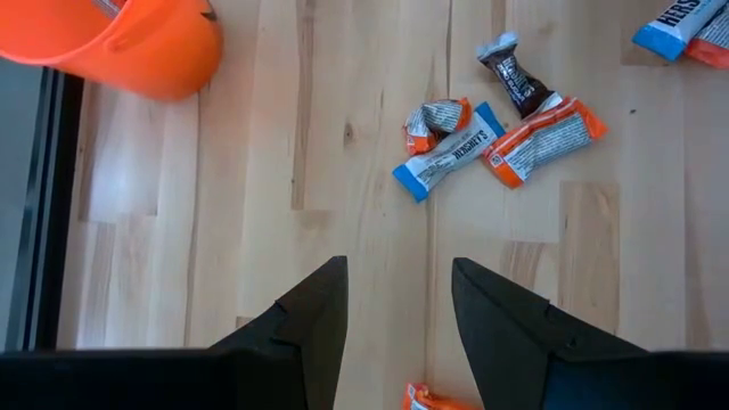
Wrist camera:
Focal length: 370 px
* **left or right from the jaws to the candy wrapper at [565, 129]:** right
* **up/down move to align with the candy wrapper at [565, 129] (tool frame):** up: 1.7 centimeters
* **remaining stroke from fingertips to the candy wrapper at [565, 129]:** 18.2 centimeters
